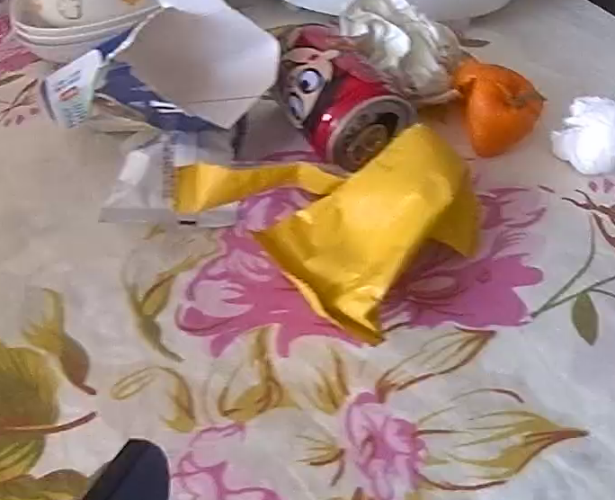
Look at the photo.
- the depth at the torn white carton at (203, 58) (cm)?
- roughly 25 cm
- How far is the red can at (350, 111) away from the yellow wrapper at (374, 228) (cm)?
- roughly 6 cm
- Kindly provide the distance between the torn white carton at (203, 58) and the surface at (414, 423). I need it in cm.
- roughly 19 cm
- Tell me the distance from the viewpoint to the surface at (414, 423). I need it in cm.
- roughly 19 cm
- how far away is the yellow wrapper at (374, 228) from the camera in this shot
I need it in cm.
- roughly 21 cm
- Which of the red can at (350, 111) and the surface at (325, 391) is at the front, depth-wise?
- the surface at (325, 391)
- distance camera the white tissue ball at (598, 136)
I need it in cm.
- roughly 26 cm
